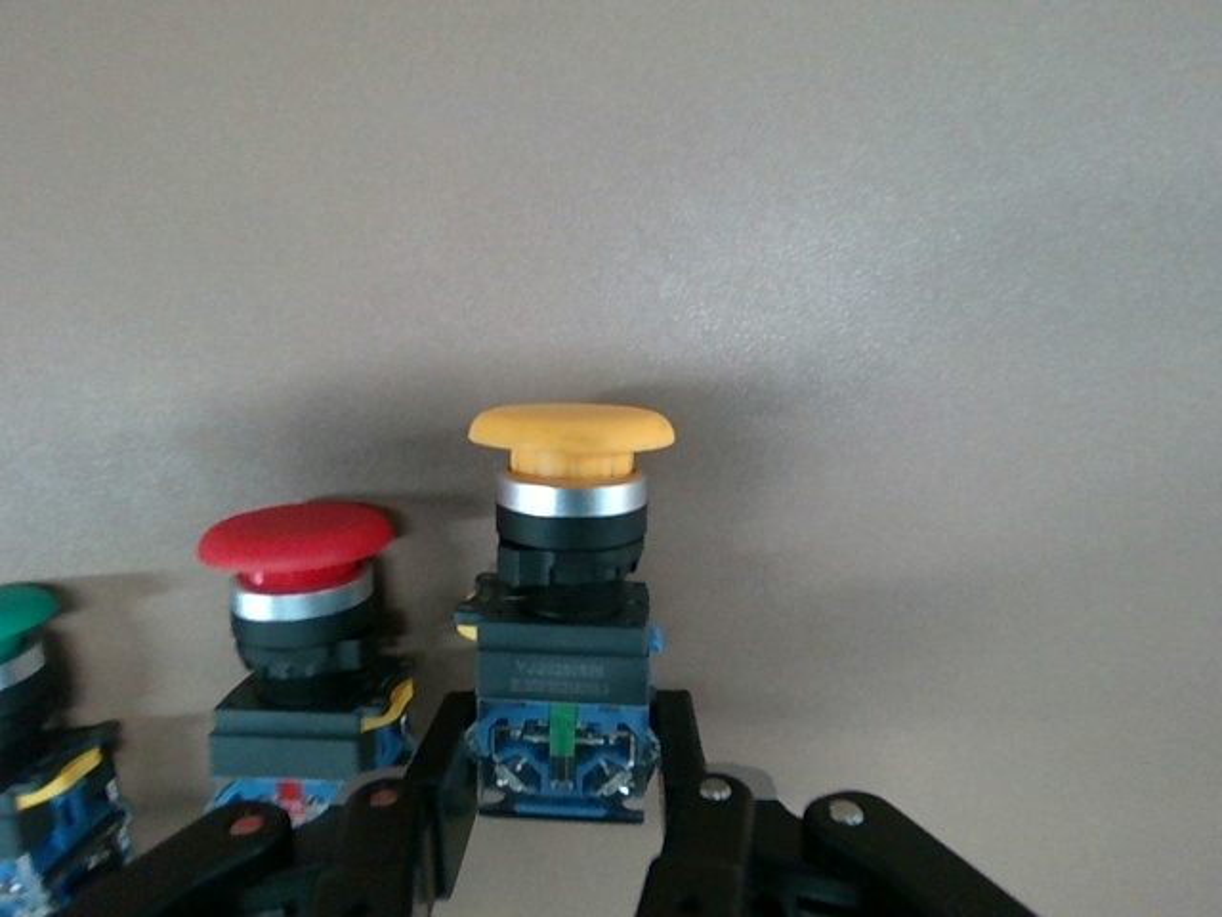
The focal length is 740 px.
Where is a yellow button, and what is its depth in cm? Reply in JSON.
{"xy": [579, 444], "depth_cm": 13.7}
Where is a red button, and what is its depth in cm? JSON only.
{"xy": [291, 549], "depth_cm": 15.2}
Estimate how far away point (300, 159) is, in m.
0.168
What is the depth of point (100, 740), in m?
0.182
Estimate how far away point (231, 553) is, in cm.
15.0
